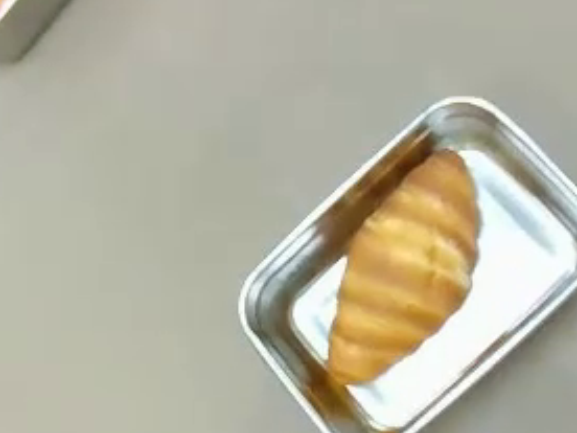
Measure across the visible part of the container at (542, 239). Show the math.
Actual span ≈ 19.8 cm
Edges: (291, 390), (549, 157)
Span in pixels = √((549 - 291)² + (390 - 157)²) = 348 px
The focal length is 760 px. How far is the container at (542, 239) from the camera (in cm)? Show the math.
Depth = focal length · actual span / span in pixels = 760 · 19.8 / 348 = 43.2 cm
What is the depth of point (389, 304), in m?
0.422
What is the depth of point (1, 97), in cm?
65.0
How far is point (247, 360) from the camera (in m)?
0.491
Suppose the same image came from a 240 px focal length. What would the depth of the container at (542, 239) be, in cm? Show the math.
Depth = focal length · actual span / span in pixels = 240 · 19.8 / 348 = 13.7 cm
